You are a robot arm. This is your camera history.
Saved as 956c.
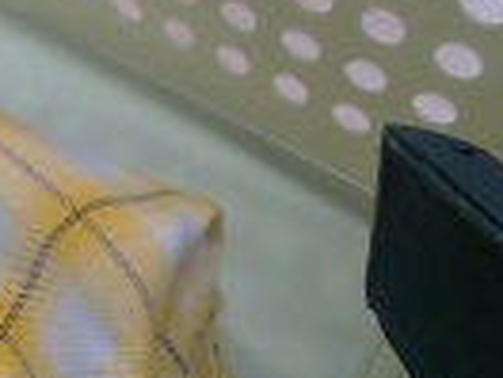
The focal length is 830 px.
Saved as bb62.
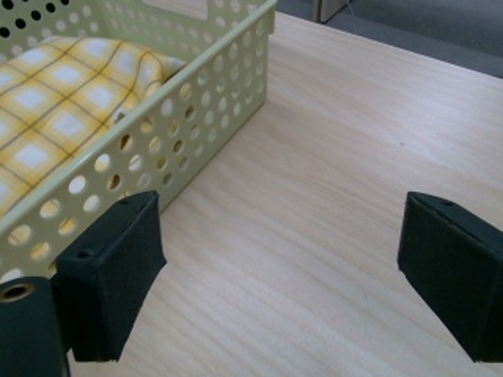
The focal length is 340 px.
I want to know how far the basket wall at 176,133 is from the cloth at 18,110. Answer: I get 108 mm.
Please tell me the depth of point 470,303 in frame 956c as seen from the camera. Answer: Close to 84 mm.
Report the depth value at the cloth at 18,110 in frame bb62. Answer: The camera is 214 mm from the cloth at 18,110 in frame bb62.
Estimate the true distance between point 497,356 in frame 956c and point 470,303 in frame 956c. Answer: I get 6 mm.
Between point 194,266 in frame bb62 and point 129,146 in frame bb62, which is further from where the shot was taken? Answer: Point 194,266 in frame bb62 lies farther out.
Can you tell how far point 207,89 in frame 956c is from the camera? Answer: That's 205 mm.
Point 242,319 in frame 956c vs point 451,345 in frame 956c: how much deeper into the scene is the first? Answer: It's 102 mm farther away.
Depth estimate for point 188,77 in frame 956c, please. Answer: Point 188,77 in frame 956c sits about 205 mm away.
